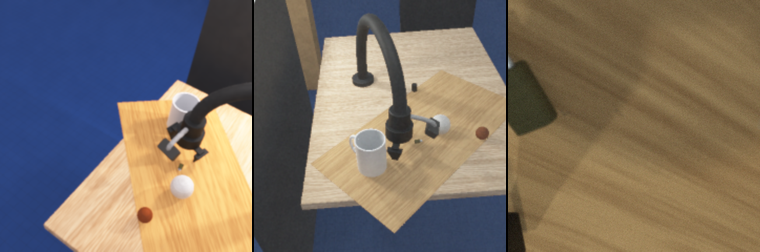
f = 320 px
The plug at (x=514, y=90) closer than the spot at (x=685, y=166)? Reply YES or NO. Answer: YES
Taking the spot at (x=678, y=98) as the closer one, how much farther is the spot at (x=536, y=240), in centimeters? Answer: 3.0 centimetres
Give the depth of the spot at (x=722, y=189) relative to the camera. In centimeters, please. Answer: 11.4 centimetres
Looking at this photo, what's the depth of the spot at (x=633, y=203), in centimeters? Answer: 11.7 centimetres
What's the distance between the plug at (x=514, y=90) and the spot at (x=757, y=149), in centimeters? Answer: 7.8 centimetres
